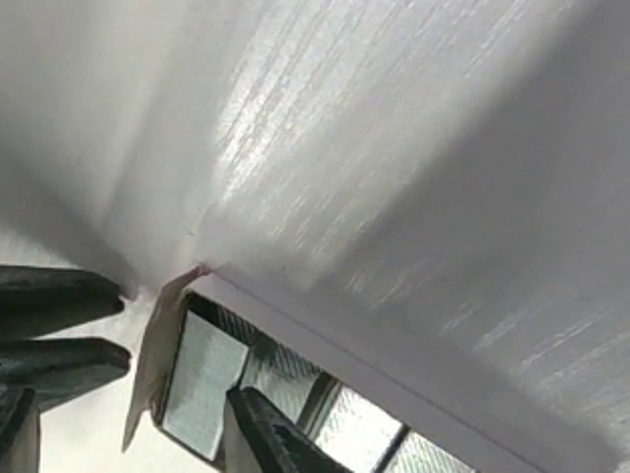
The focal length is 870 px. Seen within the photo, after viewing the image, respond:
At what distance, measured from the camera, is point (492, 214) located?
0.372 ft

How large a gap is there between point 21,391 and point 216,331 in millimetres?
34

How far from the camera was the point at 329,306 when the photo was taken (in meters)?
0.136

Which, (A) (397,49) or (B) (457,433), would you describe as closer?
(A) (397,49)

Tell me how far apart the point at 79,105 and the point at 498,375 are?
0.076 m

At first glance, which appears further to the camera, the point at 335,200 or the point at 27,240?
the point at 27,240

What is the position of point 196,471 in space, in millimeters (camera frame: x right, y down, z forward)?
(-26, 51, 185)

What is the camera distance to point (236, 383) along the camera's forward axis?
0.494ft

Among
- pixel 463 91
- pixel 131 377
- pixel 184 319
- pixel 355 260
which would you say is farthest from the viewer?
pixel 131 377

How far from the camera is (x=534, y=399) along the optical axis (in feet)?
0.416

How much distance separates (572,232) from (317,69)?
0.119ft

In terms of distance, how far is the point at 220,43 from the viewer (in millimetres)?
118

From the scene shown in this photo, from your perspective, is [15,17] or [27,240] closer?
[15,17]

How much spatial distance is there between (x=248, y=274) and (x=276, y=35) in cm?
4.2

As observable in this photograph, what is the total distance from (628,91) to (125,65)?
6.8 cm

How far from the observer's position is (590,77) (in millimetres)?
99

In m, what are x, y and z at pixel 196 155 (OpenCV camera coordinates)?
(-0.018, -0.012, 0.132)

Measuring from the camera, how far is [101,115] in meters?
0.137

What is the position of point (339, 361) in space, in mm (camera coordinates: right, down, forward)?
(3, 20, 139)

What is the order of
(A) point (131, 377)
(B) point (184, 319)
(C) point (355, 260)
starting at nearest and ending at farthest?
(C) point (355, 260) → (B) point (184, 319) → (A) point (131, 377)

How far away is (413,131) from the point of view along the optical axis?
11.2 cm

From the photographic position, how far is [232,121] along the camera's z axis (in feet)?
0.409

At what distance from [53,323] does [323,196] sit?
0.058 metres
